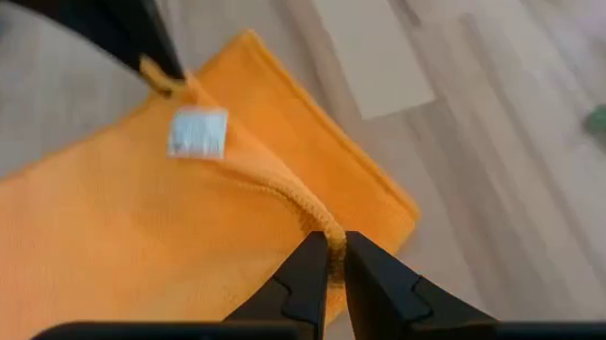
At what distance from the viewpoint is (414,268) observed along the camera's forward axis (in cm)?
15.7

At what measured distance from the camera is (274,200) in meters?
0.164

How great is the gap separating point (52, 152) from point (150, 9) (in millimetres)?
110

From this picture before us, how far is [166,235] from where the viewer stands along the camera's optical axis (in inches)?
6.61

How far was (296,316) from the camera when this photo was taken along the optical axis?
0.193 feet

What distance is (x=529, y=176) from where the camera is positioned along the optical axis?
6.63 inches

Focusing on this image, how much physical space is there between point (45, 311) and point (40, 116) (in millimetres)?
122

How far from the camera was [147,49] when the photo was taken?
0.531 feet

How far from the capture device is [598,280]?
14.5 cm

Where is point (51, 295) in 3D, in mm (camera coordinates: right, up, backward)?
(-115, -57, -163)

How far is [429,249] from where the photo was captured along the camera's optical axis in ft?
0.523

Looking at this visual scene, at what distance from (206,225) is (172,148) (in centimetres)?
3.8

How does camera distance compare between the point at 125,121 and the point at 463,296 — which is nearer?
the point at 463,296

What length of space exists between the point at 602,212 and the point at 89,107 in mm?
275

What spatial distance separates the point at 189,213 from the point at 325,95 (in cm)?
9.6

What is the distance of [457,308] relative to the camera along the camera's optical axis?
62mm

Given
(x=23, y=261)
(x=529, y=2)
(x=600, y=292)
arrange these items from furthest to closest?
(x=529, y=2) > (x=23, y=261) > (x=600, y=292)

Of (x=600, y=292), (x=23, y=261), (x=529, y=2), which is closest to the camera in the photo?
(x=600, y=292)

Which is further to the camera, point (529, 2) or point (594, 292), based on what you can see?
point (529, 2)

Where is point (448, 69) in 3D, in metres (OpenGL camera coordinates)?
(0.080, 0.055, -0.200)

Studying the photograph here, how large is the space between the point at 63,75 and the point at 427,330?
10.37 inches

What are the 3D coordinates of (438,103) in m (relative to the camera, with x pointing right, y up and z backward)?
(0.072, 0.035, -0.191)

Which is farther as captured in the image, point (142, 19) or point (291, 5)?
point (291, 5)
